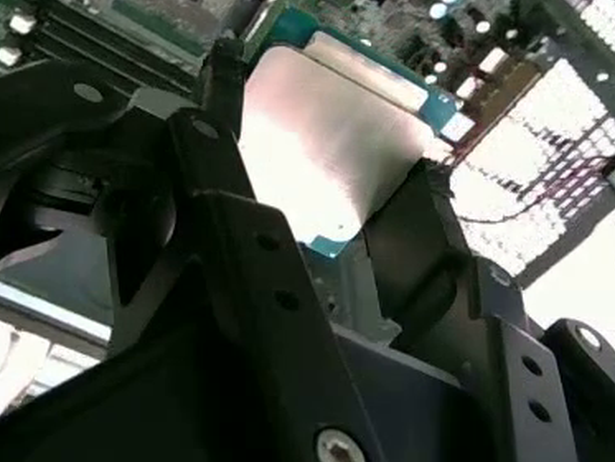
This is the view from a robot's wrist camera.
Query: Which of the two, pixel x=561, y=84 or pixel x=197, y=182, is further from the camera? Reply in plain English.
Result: From the camera's viewpoint, the farther of pixel x=561, y=84 and pixel x=197, y=182 is pixel x=561, y=84.
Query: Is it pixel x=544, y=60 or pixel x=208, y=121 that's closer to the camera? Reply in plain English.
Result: Between pixel x=544, y=60 and pixel x=208, y=121, the lens is nearest to pixel x=208, y=121.
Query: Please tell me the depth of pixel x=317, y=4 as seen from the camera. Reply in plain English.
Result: The range from the camera to pixel x=317, y=4 is 322mm.
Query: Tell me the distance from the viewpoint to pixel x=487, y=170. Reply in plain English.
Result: Relative to the camera, pixel x=487, y=170 sits at a depth of 417mm.
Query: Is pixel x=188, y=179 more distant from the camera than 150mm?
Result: no
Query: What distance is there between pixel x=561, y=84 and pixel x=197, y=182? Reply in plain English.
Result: The 3D distance between pixel x=561, y=84 and pixel x=197, y=182 comes to 338mm.
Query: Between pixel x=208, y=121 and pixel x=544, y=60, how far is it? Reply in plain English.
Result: From pixel x=544, y=60 to pixel x=208, y=121 it is 251mm.
